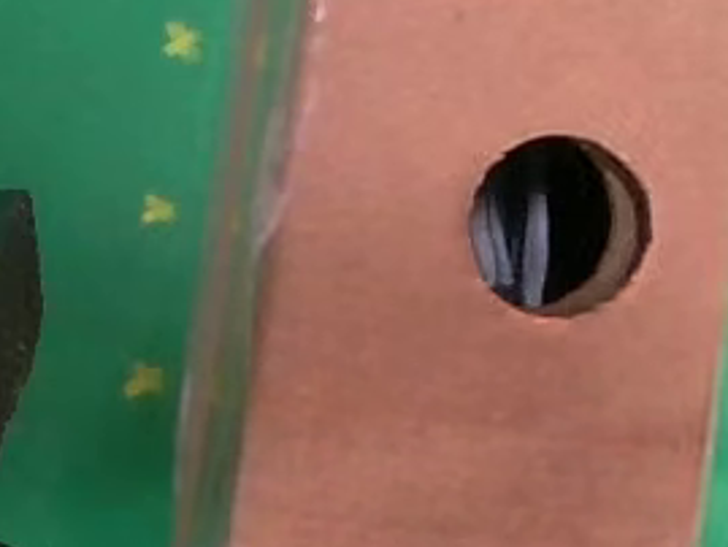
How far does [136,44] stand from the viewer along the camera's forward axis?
36.2 cm

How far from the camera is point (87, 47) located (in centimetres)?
36.1

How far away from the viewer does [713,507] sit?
393 millimetres

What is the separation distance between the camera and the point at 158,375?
37.1 centimetres

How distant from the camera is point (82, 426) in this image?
37.1 centimetres

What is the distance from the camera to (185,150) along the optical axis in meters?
0.366
